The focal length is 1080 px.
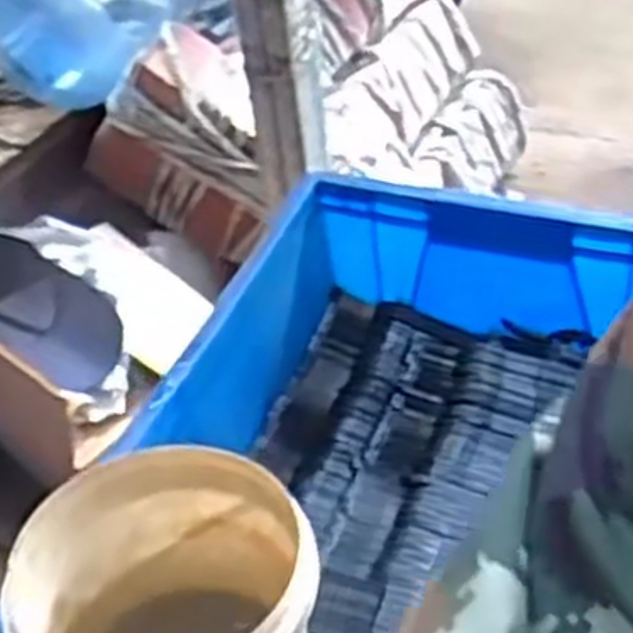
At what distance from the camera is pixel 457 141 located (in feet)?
7.302

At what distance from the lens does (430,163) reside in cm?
212.1

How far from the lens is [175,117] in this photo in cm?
181.7

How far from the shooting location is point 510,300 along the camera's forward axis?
0.917m

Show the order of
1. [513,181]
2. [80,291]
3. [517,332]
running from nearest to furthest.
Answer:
[517,332] < [80,291] < [513,181]

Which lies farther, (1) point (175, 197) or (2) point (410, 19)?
(2) point (410, 19)

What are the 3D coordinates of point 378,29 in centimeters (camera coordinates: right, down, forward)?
(12.7, -58.2, 217.4)

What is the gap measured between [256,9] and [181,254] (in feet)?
1.813

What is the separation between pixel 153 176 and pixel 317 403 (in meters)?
1.208

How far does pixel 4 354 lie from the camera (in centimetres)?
155.4

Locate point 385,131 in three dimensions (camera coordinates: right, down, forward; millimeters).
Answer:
(130, -348, 2018)

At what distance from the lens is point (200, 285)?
185.5 cm

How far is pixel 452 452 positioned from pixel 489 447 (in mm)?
30

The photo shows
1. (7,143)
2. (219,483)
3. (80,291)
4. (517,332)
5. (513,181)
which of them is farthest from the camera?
(513,181)

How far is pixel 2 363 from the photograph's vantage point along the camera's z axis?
5.171 ft

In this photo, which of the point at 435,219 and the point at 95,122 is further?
the point at 95,122

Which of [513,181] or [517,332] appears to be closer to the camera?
[517,332]

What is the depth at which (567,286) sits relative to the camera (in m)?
0.883

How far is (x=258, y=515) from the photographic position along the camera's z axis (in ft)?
2.163

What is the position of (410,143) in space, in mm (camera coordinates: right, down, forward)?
(186, -341, 2105)

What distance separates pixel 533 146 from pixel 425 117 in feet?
2.000

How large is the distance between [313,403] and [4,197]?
1091 millimetres

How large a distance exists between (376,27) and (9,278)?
95.1cm
